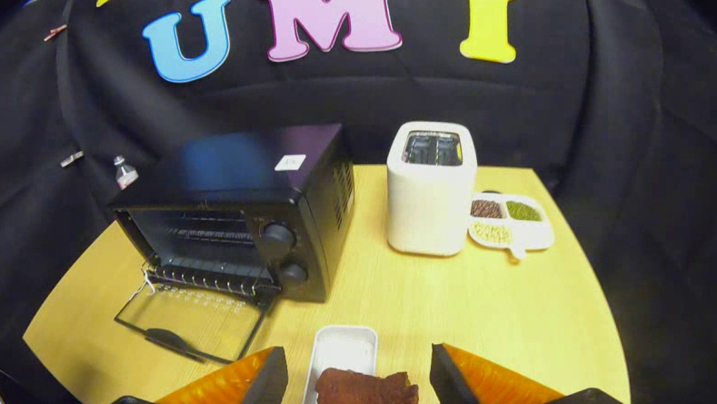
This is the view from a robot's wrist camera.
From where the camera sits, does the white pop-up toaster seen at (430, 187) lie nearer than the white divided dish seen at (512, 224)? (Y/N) Y
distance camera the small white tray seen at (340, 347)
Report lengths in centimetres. Roughly 28.3 cm
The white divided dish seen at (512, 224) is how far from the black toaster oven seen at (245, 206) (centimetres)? Roughly 40.3 cm
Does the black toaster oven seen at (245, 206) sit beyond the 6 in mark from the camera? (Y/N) Y
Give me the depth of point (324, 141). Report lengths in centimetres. Roughly 39.6 cm
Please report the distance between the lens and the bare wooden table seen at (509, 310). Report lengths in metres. Roughly 0.323 m
